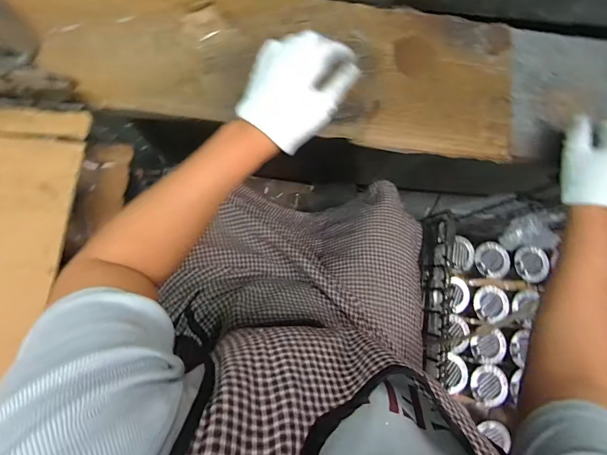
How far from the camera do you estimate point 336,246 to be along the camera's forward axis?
2.121ft

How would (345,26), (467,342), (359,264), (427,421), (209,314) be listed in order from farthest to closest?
(467,342), (359,264), (345,26), (209,314), (427,421)

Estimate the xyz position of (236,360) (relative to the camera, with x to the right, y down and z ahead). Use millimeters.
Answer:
(-47, 93, 254)

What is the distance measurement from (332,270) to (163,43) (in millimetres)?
414

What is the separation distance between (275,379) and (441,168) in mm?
1031

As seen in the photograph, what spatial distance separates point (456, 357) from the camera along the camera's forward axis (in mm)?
872

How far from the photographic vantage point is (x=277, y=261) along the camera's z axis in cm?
58.7

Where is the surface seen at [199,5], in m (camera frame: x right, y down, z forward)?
(-0.146, -0.311, 0.510)

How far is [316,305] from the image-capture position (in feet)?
1.691

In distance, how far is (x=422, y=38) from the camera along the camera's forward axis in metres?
0.524

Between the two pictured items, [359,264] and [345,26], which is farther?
[359,264]

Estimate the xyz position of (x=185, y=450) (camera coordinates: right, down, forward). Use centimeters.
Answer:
(-5.5, 10.4, 17.0)

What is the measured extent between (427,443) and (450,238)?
60.8cm

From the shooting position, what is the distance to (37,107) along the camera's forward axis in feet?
1.580

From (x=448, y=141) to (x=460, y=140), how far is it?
15 millimetres

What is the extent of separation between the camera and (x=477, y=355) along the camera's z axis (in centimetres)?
86.7

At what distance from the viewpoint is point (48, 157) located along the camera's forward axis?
1.538ft

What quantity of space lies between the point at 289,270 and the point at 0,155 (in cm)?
41.4

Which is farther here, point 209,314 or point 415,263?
point 415,263

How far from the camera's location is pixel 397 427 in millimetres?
262

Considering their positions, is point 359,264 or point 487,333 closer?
point 359,264

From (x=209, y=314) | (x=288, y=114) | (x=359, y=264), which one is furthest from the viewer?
(x=359, y=264)

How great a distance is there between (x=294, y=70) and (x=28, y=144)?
366mm
